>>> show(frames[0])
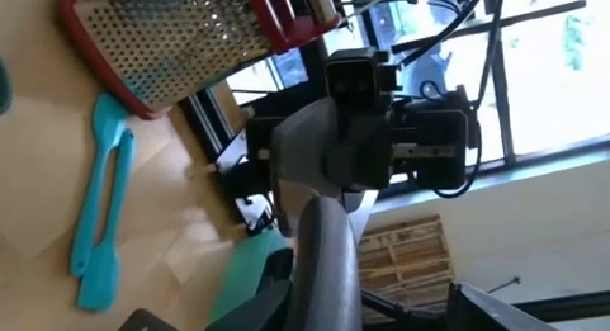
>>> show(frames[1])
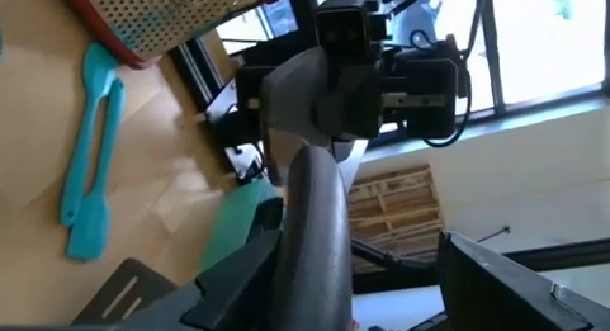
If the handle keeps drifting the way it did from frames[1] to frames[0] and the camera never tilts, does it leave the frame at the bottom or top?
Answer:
Bottom.
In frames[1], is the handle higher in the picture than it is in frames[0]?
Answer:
Yes.
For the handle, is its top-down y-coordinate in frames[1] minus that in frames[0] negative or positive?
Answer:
Negative.
